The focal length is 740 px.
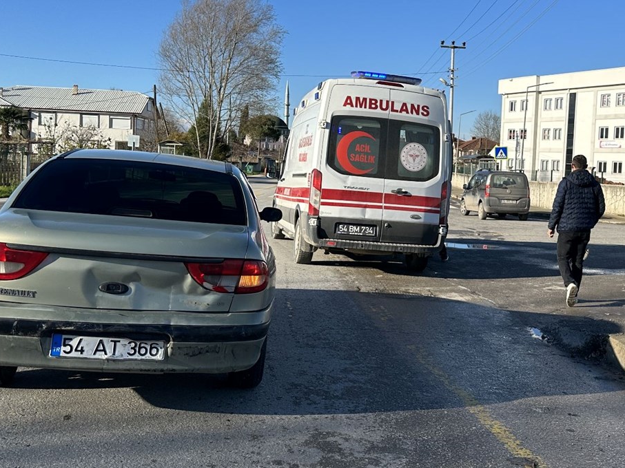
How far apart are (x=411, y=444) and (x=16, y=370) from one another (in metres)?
2.85

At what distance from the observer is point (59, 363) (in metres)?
4.22

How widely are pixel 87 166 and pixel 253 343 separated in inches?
75.5

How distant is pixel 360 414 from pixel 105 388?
1.73 metres

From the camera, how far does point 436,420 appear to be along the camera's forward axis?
15.5 ft

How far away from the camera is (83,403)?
474cm

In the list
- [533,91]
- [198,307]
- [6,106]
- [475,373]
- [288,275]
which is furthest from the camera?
[533,91]

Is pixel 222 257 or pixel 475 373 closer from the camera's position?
pixel 222 257

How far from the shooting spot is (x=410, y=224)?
35.1 ft

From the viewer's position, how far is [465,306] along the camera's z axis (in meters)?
8.91

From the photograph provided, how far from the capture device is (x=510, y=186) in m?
24.1

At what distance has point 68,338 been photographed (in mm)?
4215

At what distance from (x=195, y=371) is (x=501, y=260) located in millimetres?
9960

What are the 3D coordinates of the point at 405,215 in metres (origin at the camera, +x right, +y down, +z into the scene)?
(1.34, -0.26, 10.67)

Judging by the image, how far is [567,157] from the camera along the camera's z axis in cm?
7772

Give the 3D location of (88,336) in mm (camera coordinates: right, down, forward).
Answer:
(-1253, 577, 4215)

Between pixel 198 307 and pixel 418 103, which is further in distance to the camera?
pixel 418 103

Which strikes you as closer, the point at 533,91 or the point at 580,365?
the point at 580,365

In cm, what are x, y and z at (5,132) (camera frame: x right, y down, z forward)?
(-2277, -755, 5612)

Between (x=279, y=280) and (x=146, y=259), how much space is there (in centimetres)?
586

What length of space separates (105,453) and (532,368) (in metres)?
3.68

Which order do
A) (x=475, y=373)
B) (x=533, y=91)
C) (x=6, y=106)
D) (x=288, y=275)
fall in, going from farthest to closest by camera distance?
(x=533, y=91), (x=6, y=106), (x=288, y=275), (x=475, y=373)

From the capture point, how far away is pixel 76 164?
213 inches
